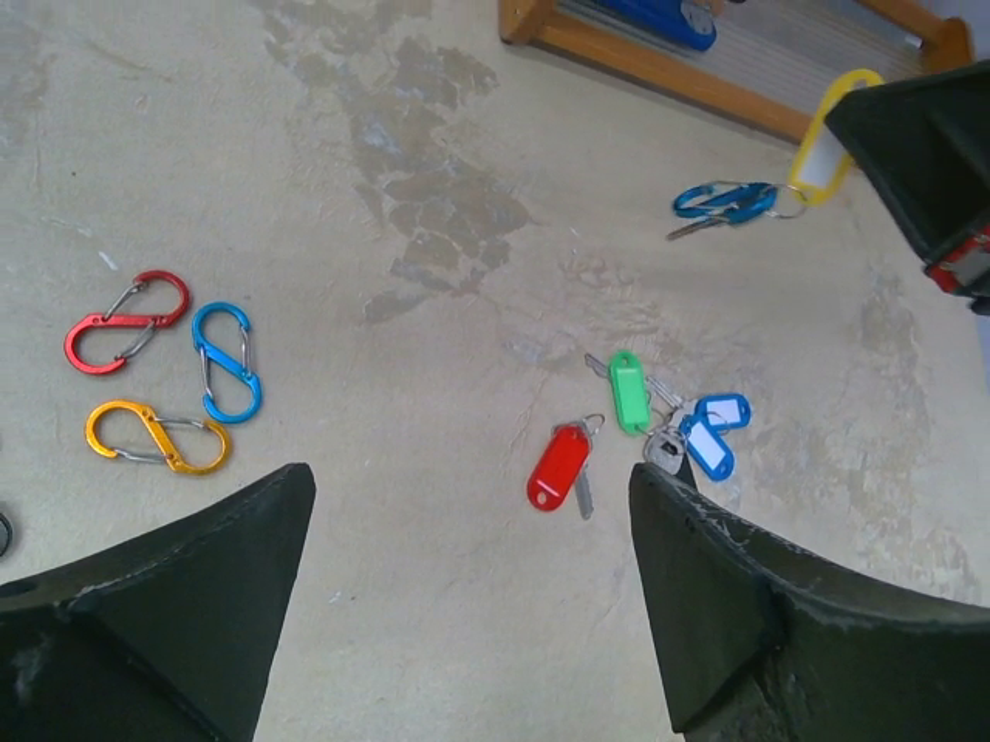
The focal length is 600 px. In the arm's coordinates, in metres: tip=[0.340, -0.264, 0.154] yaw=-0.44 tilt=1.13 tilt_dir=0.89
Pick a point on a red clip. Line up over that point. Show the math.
Red clip: at (152, 323)
Where the gripper would land: (340, 499)
Offset right in the image: about -0.081 m
Offset up in the image: about 0.067 m
Image right, in the arm's axes = (cos(yaw), sin(yaw)) = (cos(-0.44), sin(-0.44)) = (0.905, -0.426)
Image up, in the arm's axes = (-sin(yaw), cos(yaw)) = (0.426, 0.905)
Move = offset right * image right + offset up * image up = -0.081 * (0.905, -0.426) + 0.067 * (0.426, 0.905) = (-0.045, 0.095) m
New position = tip + move = (0.340, -0.264) + (-0.045, 0.095) = (0.295, -0.169) m
Distance to move = sqrt((-0.045)^2 + 0.095^2) = 0.105 m
Lined up before moving (within 0.02 m)? 0.105 >= 0.02, so no
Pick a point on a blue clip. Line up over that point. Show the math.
Blue clip: at (211, 354)
Where the gripper would land: (340, 499)
Offset right in the image: about -0.059 m
Offset up in the image: about 0.056 m
Image right, in the arm's axes = (cos(yaw), sin(yaw)) = (cos(-0.44), sin(-0.44)) = (0.905, -0.426)
Image up, in the arm's axes = (-sin(yaw), cos(yaw)) = (0.426, 0.905)
Move = offset right * image right + offset up * image up = -0.059 * (0.905, -0.426) + 0.056 * (0.426, 0.905) = (-0.030, 0.076) m
New position = tip + move = (0.340, -0.264) + (-0.030, 0.076) = (0.310, -0.188) m
Distance to move = sqrt((-0.030)^2 + 0.076^2) = 0.082 m
Lined up before moving (within 0.02 m)? 0.082 >= 0.02, so no
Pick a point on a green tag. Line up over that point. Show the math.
Green tag: at (630, 394)
Where the gripper would land: (340, 499)
Offset right in the image: about 0.159 m
Offset up in the image: about 0.062 m
Image right, in the arm's axes = (cos(yaw), sin(yaw)) = (cos(-0.44), sin(-0.44)) = (0.905, -0.426)
Image up, in the arm's axes = (-sin(yaw), cos(yaw)) = (0.426, 0.905)
Move = offset right * image right + offset up * image up = 0.159 * (0.905, -0.426) + 0.062 * (0.426, 0.905) = (0.170, -0.012) m
New position = tip + move = (0.340, -0.264) + (0.170, -0.012) = (0.510, -0.276) m
Distance to move = sqrt(0.170^2 + (-0.012)^2) = 0.170 m
Lined up before moving (within 0.02 m)? 0.170 >= 0.02, so no
